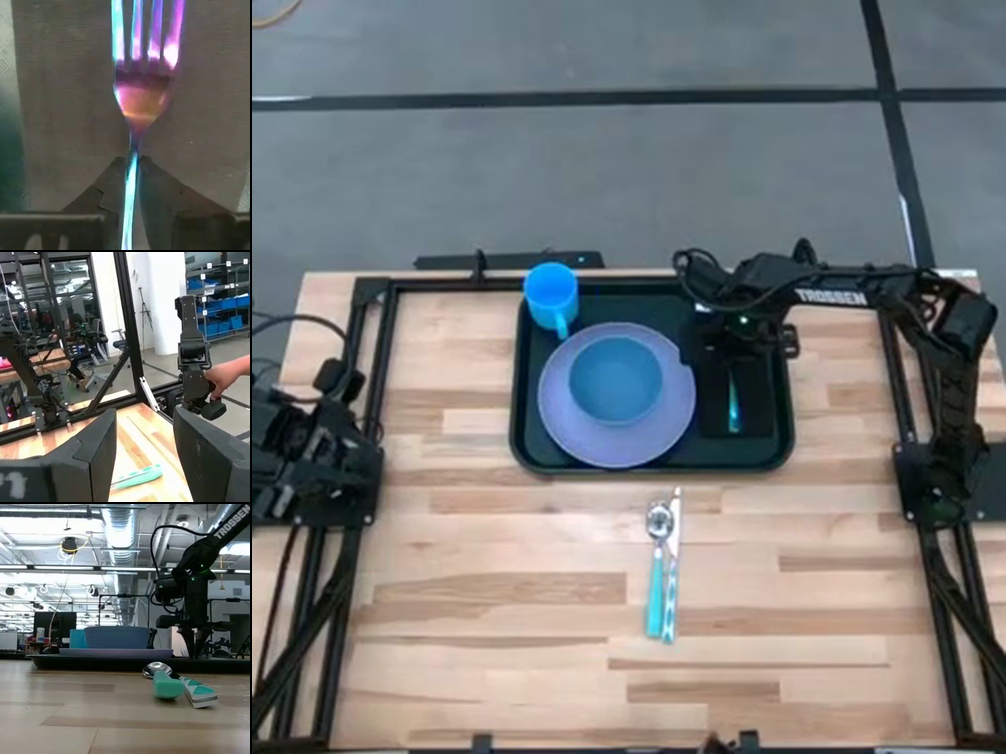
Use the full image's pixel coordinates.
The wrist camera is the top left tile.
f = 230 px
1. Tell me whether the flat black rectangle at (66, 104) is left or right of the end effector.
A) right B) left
B
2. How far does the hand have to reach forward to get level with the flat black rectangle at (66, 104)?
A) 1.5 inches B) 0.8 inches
B
